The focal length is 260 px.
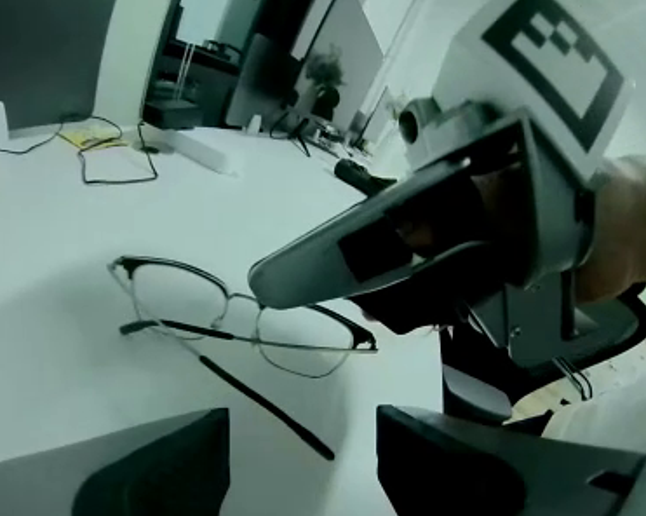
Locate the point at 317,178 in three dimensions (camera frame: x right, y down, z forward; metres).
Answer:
(-0.011, -0.191, 0.622)

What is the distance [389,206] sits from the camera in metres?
0.113

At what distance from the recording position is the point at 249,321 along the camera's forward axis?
7.45 inches

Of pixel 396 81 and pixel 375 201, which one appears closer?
pixel 375 201

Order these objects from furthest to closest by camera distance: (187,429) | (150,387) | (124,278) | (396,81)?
(396,81) → (124,278) → (150,387) → (187,429)

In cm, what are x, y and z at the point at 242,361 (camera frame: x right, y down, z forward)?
(-5.3, 6.8, 15.9)

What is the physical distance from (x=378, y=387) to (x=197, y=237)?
0.213 metres

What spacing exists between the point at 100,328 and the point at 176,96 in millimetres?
926

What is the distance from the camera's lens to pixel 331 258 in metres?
0.121

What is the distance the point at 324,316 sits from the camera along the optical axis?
235 mm

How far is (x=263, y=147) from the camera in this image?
67.1 centimetres

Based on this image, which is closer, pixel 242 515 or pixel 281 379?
pixel 242 515

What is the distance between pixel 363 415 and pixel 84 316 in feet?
0.658

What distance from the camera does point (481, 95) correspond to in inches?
4.23

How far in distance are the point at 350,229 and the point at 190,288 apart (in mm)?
138

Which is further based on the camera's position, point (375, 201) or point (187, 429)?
point (375, 201)

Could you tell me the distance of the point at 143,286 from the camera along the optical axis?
0.165 metres

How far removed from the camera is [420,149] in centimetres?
14.4

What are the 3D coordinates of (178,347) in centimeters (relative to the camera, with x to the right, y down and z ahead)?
(-9.0, 5.5, 14.4)

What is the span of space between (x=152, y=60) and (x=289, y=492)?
0.901 m

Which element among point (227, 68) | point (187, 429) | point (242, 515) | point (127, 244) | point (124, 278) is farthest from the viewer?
point (227, 68)

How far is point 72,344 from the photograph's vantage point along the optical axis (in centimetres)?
10.7

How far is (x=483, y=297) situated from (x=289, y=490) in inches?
5.73
